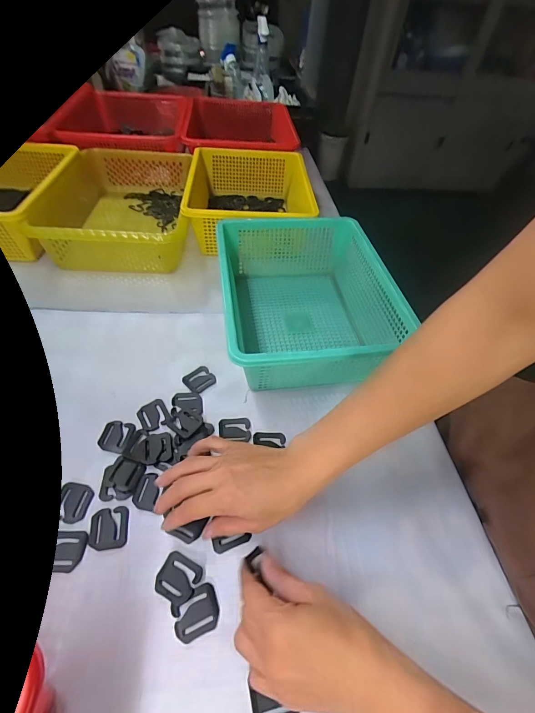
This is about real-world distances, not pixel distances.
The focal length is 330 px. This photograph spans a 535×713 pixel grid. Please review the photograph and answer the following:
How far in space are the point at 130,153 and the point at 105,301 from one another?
0.379 meters

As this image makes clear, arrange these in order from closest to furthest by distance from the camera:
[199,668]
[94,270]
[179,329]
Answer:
[199,668]
[179,329]
[94,270]

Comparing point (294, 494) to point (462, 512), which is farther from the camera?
point (462, 512)

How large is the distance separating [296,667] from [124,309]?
1.589 feet

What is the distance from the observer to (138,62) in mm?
938

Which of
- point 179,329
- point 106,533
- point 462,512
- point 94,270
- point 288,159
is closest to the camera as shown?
point 106,533

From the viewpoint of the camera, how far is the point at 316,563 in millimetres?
321

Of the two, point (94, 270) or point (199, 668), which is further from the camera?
point (94, 270)

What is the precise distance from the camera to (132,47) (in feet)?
2.995

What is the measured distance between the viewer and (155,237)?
51.6cm

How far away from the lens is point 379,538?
1.119ft

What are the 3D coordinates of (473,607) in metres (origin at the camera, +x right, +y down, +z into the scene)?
(0.191, 0.232, 0.306)

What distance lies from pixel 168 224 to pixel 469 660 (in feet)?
2.519

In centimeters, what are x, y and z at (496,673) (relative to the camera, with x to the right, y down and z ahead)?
(19.3, 26.7, 27.8)

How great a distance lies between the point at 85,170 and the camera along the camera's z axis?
27.42 inches

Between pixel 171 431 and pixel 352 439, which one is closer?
pixel 352 439

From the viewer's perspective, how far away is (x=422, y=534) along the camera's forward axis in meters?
0.347

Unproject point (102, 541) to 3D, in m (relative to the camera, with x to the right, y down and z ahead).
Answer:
(-0.162, 0.182, 0.324)

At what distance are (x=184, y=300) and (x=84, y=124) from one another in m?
0.862

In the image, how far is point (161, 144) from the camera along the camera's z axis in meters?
0.707

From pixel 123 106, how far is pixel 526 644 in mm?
1295

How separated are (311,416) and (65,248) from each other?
46.6 cm

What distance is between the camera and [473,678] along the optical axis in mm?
273
